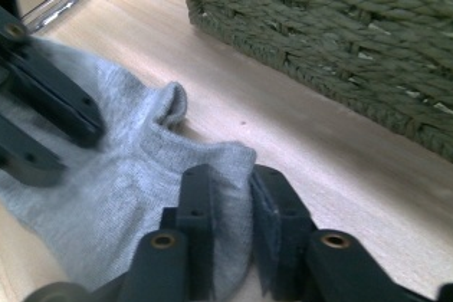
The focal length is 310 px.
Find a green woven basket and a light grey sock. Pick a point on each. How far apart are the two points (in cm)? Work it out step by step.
Green woven basket: at (404, 58), depth ≈ 9.1 cm
Light grey sock: at (91, 214), depth ≈ 10.6 cm
Offset in the image plane ≈ 10.8 cm
Depth offset = 10.6 - 9.1 = 1.5 cm
Straight-line distance = √(offset in the image plane² + depth offset²) = √(10.8² + 1.5²) = 10.9 cm
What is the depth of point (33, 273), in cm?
12.1
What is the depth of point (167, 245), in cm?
6.6
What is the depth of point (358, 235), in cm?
10.2
